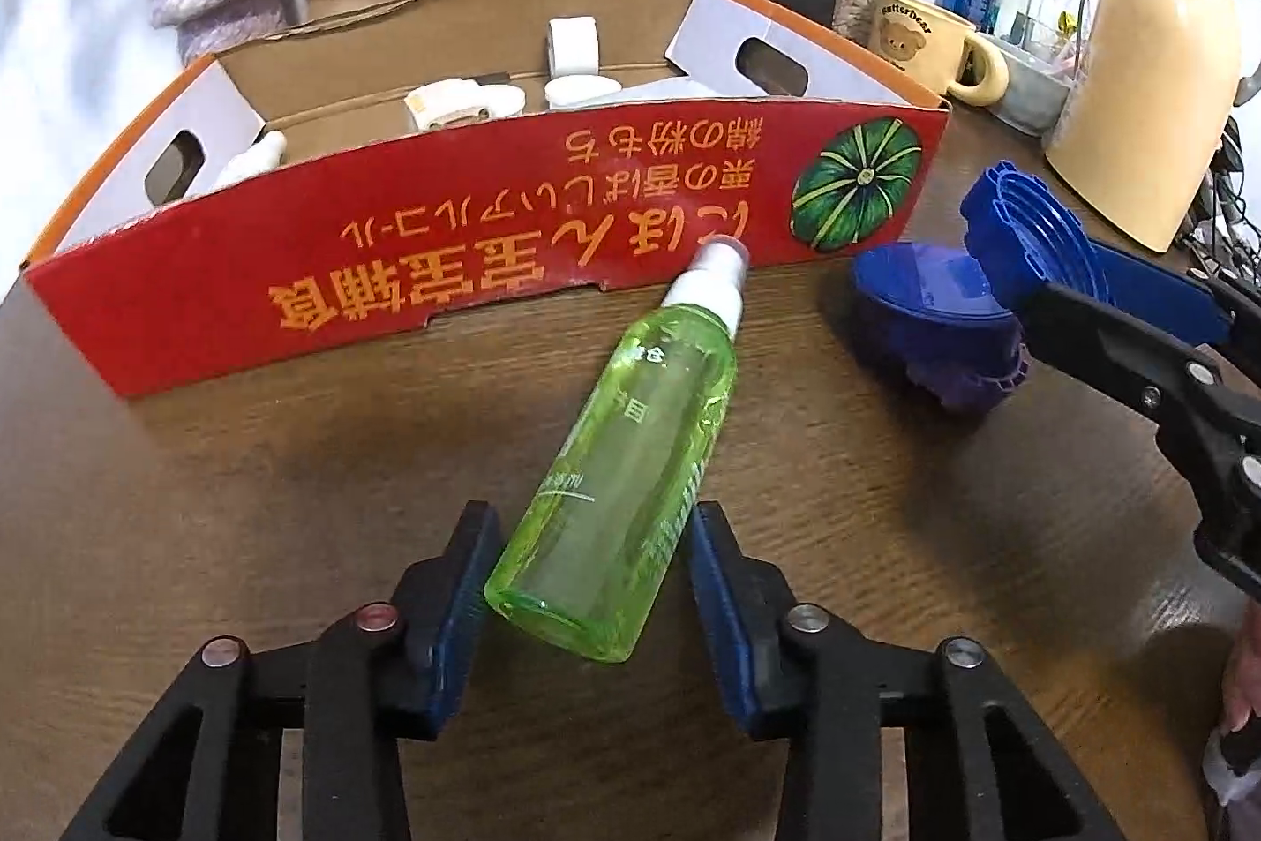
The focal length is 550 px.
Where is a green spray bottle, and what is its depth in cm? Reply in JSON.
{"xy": [577, 576], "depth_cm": 9.1}
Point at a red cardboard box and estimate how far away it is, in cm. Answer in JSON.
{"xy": [381, 226], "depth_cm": 13.4}
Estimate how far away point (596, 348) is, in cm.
16.7
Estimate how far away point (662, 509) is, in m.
0.103
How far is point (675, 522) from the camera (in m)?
0.105
